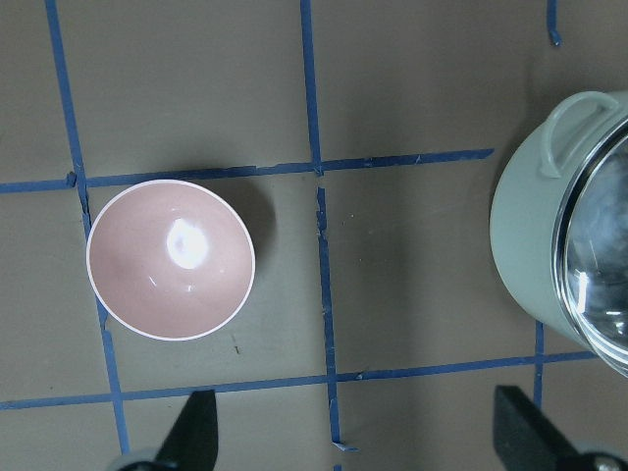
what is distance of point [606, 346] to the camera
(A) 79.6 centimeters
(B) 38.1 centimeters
B
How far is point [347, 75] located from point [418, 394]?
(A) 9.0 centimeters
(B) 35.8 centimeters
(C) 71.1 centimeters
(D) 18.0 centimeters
B
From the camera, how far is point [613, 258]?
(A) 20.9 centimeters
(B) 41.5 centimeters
B
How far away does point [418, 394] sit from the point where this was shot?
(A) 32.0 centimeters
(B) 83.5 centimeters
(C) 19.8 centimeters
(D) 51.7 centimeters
D
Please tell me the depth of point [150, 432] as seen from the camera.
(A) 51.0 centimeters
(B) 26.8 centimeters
A
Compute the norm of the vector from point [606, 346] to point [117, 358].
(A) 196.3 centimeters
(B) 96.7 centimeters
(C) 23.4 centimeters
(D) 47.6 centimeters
D
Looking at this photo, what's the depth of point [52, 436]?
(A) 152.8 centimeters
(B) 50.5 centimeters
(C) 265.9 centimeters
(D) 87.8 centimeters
B
